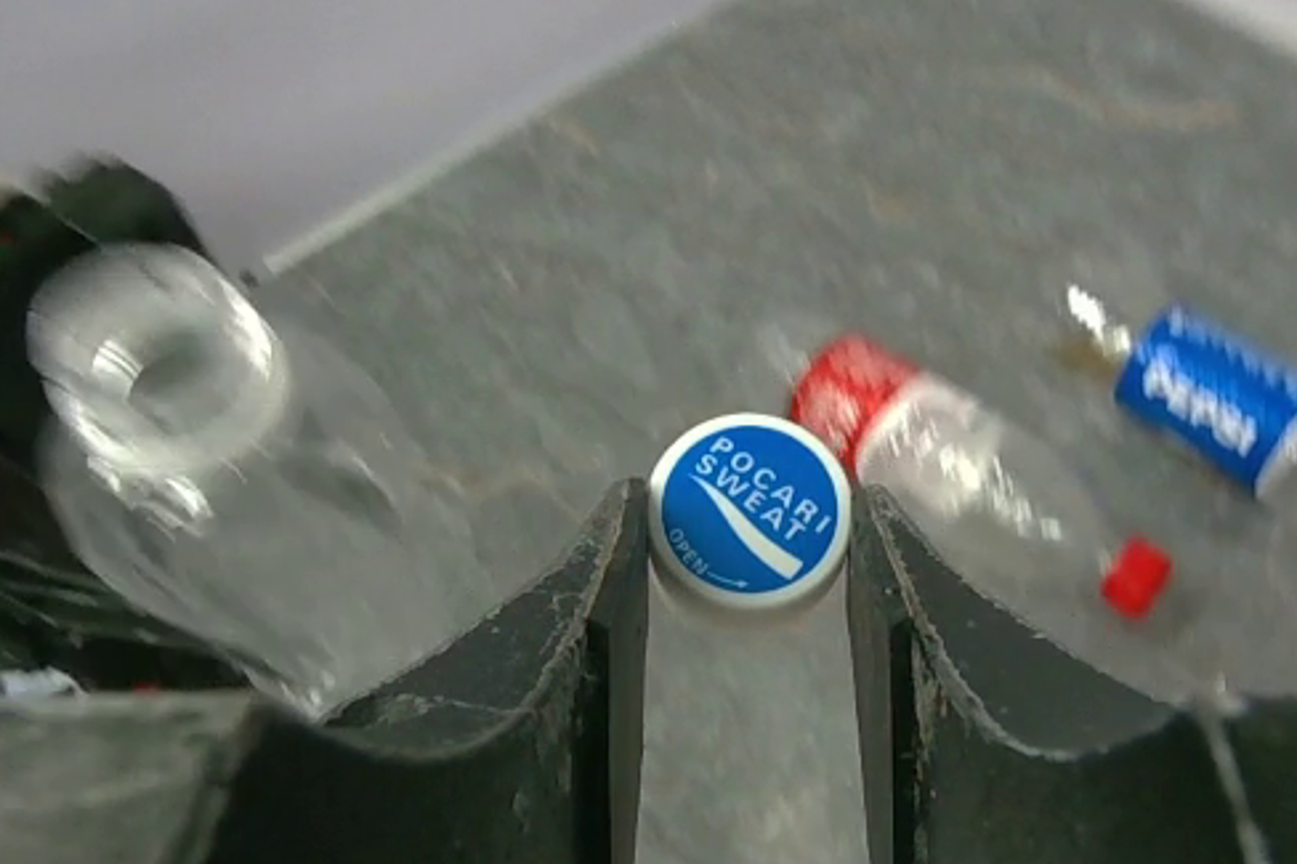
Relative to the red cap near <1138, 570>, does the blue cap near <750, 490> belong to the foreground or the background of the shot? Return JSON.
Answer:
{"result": "the foreground"}
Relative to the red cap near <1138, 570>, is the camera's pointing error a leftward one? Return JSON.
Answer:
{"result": "yes"}
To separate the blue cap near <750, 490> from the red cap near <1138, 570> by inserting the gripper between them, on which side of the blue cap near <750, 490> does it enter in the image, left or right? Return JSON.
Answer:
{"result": "right"}
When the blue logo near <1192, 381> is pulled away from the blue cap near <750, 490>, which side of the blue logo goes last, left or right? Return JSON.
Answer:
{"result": "left"}
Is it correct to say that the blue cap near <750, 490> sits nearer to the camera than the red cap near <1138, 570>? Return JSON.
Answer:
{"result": "yes"}
